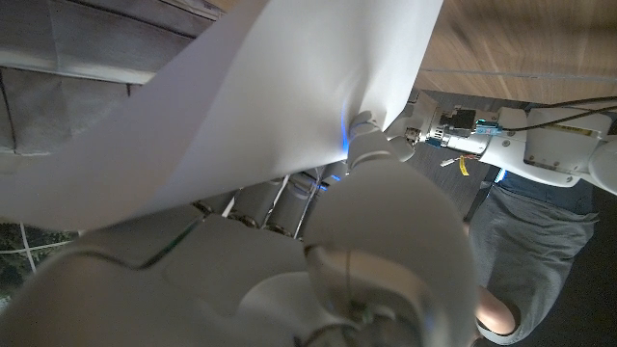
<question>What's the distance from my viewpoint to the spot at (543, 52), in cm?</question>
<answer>About 32.0 cm from the camera.</answer>
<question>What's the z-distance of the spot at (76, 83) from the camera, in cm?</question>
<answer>The depth is 43.1 cm.</answer>
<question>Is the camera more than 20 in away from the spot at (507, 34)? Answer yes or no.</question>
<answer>no</answer>
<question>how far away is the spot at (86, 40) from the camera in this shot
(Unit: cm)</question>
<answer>Roughly 42.4 cm.</answer>
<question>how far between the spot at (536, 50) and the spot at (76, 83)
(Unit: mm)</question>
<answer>815 mm or so.</answer>
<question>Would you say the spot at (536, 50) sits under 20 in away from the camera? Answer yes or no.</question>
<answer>yes</answer>
